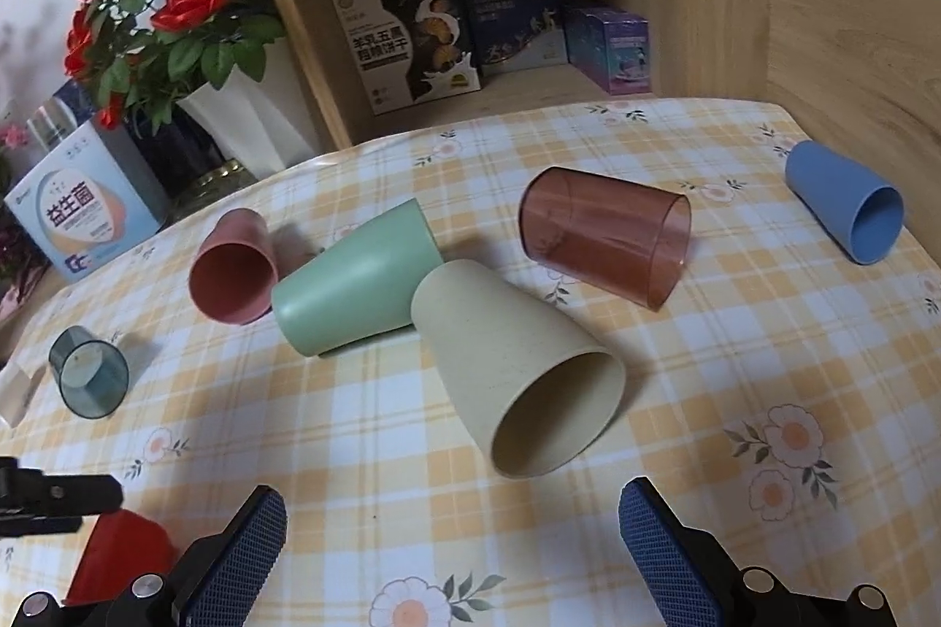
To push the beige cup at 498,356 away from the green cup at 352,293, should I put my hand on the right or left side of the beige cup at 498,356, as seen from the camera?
left
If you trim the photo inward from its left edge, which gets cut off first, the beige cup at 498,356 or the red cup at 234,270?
the red cup
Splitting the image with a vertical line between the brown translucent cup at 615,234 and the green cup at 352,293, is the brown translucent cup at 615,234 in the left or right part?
right
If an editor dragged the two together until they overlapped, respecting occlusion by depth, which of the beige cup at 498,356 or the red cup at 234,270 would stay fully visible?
the beige cup
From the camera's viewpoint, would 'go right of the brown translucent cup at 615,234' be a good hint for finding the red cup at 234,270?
no
